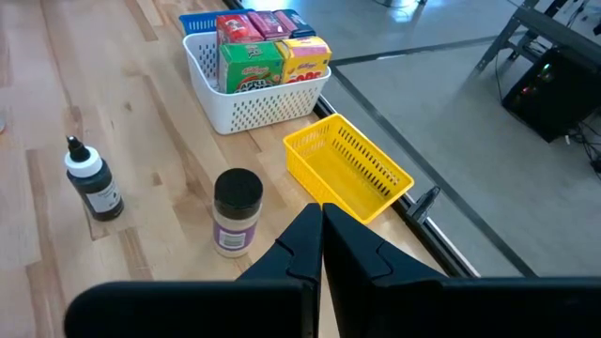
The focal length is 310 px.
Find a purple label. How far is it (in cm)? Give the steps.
Pixel: (232, 240)
Edge pixels: (214, 236), (253, 236)
Size in the image = 253 - 214 = 39 px
Actual size ≈ 4.1 cm
Distance = focal length * actual size / size in the image = 310 * 4.1 / 39 = 32.6 cm
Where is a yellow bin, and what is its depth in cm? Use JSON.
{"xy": [351, 177], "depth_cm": 45.5}
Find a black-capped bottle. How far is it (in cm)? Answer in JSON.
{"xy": [88, 172], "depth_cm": 28.0}
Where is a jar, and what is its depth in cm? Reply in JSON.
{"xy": [238, 186], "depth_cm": 28.1}
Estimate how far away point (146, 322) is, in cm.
3.7
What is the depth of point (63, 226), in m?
0.330
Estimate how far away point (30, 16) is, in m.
0.533
